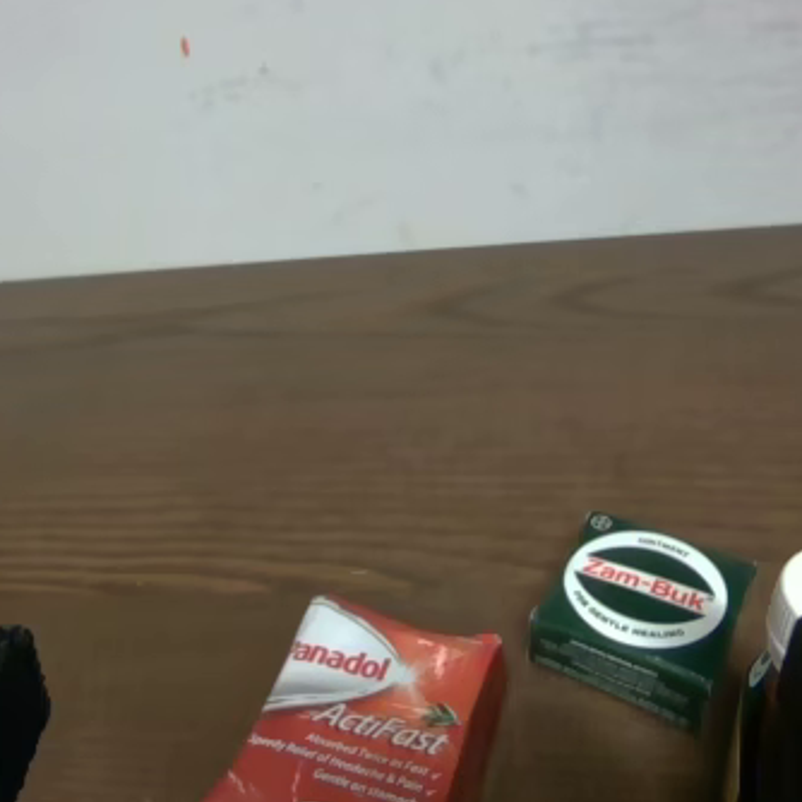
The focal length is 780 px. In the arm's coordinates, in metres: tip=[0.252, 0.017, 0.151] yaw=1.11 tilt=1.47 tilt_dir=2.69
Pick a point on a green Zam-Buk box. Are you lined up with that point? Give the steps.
Green Zam-Buk box: at (635, 615)
Where the gripper would land if it went straight down: below the image
Error right in the image ≈ 0.074 m
Error up in the image ≈ 0.123 m
Image right, in the arm's axes = (cos(yaw), sin(yaw)) = (cos(1.11), sin(1.11)) = (0.445, 0.896)
Image up, in the arm's axes = (-sin(yaw), cos(yaw)) = (-0.896, 0.445)
Move = error right × image right + error up × image up = 0.074 × (0.445, 0.896) + 0.123 × (-0.896, 0.445) = (-0.077, 0.121) m
Target = tip + move = (0.252, 0.017) + (-0.077, 0.121) = (0.175, 0.138) m
Length of the move = √((-0.077)² + 0.121²) = 0.143 m
Lined up (within 0.02 m)? 0.143 ≥ 0.02, so no
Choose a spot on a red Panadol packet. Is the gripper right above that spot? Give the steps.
Red Panadol packet: at (373, 731)
Where the gripper would land if it went straight down: below the image
Error right in the image ≈ -0.015 m
Error up in the image ≈ 0.078 m
Image right, in the arm's axes = (cos(yaw), sin(yaw)) = (cos(1.11), sin(1.11)) = (0.445, 0.896)
Image up, in the arm's axes = (-sin(yaw), cos(yaw)) = (-0.896, 0.445)
Move = error right × image right + error up × image up = -0.015 × (0.445, 0.896) + 0.078 × (-0.896, 0.445) = (-0.077, 0.021) m
Target = tip + move = (0.252, 0.017) + (-0.077, 0.021) = (0.175, 0.038) m
Length of the move = √((-0.077)² + 0.021²) = 0.080 m
Lined up (within 0.02 m)? 0.080 ≥ 0.02, so no
